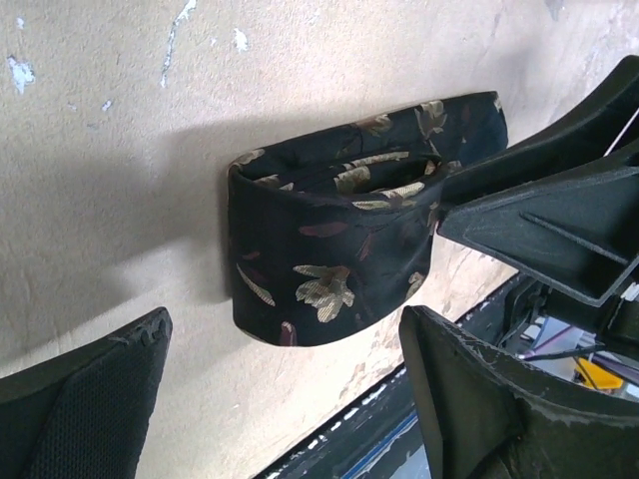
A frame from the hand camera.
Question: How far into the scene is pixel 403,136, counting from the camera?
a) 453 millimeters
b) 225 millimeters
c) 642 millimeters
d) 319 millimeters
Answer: b) 225 millimeters

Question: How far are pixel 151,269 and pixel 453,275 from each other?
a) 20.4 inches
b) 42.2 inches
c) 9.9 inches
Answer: c) 9.9 inches

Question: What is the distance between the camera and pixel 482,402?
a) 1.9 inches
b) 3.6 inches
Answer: b) 3.6 inches

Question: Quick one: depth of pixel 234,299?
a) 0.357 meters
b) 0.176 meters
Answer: b) 0.176 meters

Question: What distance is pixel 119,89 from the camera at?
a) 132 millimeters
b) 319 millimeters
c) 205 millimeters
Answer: a) 132 millimeters

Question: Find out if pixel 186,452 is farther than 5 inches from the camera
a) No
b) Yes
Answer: b) Yes

